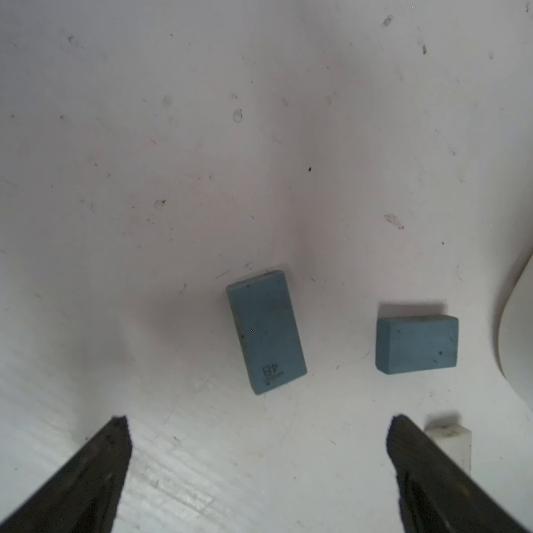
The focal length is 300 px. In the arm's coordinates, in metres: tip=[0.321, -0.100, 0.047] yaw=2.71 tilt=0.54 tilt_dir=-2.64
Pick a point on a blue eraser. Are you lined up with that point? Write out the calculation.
Blue eraser: at (261, 304)
Where the gripper would land: (226, 381)
Offset right in the image: about 0.013 m
Offset up in the image: about 0.032 m
Image right, in the arm's axes = (cos(yaw), sin(yaw)) = (cos(2.71), sin(2.71)) = (-0.908, 0.418)
Image up, in the arm's axes = (-sin(yaw), cos(yaw)) = (-0.418, -0.908)
Move = offset right * image right + offset up * image up = 0.013 * (-0.908, 0.418) + 0.032 * (-0.418, -0.908) = (-0.025, -0.024) m
New position = tip + move = (0.321, -0.100) + (-0.025, -0.024) = (0.296, -0.124) m
Distance to move = sqrt((-0.025)^2 + (-0.024)^2) = 0.035 m
Lined up (within 0.02 m)? 0.035 >= 0.02, so no
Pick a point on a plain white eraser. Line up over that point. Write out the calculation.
Plain white eraser: at (453, 437)
Where the gripper would land: (226, 381)
Offset right in the image: about 0.121 m
Offset up in the image: about -0.041 m
Image right, in the arm's axes = (cos(yaw), sin(yaw)) = (cos(2.71), sin(2.71)) = (-0.908, 0.418)
Image up, in the arm's axes = (-sin(yaw), cos(yaw)) = (-0.418, -0.908)
Move = offset right * image right + offset up * image up = 0.121 * (-0.908, 0.418) + (-0.041) * (-0.418, -0.908) = (-0.093, 0.088) m
New position = tip + move = (0.321, -0.100) + (-0.093, 0.088) = (0.228, -0.012) m
Distance to move = sqrt((-0.093)^2 + 0.088^2) = 0.128 m
Lined up before the move (within 0.02 m)? 0.128 >= 0.02, so no
